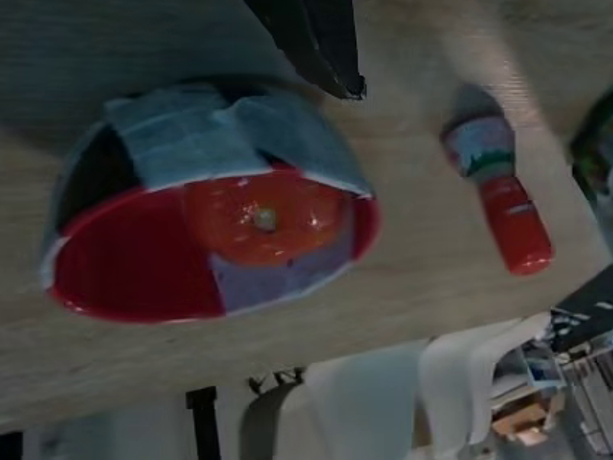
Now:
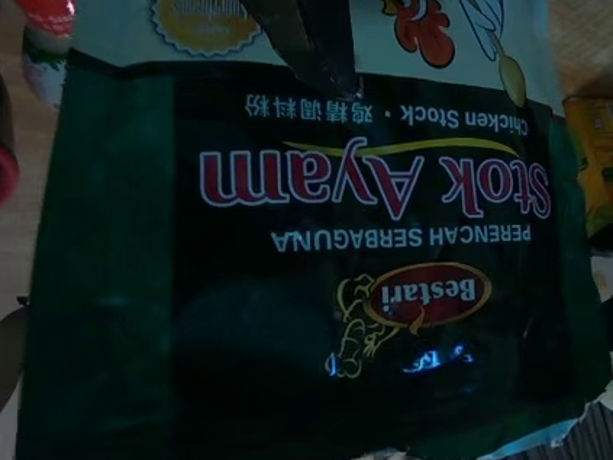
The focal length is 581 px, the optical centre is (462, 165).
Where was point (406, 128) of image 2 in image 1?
moved
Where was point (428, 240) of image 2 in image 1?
moved
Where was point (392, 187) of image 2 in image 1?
moved
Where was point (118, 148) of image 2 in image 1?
moved
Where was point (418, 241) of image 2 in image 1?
moved
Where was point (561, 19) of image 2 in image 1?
out of view
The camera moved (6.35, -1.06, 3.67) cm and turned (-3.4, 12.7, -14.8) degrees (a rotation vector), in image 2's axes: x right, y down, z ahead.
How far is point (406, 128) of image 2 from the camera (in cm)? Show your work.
Same point in image 1: it moved, so can't triangulate
Estimated depth ≈ 14.2 cm
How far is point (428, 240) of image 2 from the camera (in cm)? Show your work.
Same point in image 1: it moved, so can't triangulate
Estimated depth ≈ 13.8 cm
